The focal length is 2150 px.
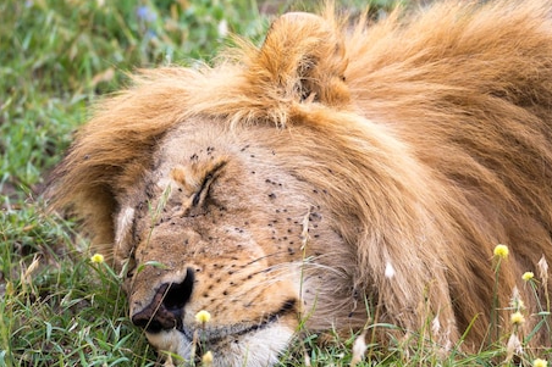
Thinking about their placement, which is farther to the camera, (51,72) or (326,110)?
(51,72)

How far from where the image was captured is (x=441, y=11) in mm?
8101

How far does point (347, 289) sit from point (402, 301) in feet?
0.87

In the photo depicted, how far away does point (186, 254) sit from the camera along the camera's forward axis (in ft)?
22.1

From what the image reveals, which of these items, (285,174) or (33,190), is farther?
(33,190)

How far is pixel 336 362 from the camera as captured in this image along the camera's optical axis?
6.96m

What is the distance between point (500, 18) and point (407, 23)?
554 mm

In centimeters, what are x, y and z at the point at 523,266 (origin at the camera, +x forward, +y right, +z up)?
(736, 85, -28)

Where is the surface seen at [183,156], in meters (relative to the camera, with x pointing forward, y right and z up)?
(7.27, -0.31, 0.09)

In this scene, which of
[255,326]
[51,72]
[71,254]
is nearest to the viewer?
[255,326]

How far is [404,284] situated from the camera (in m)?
6.83

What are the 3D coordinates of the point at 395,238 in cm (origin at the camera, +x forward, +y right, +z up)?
(686, 38, -18)

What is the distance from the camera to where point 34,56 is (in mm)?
11348

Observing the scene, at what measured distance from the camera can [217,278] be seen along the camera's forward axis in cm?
661

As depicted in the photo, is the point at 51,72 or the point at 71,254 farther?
the point at 51,72

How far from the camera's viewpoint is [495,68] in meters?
7.61

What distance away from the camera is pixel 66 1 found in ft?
39.3

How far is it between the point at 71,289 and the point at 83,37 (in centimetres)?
402

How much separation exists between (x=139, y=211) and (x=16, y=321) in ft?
2.21

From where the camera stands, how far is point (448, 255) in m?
7.08

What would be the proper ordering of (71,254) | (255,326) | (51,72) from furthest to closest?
(51,72), (71,254), (255,326)

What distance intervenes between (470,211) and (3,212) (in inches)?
85.7

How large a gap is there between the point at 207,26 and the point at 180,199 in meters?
5.19
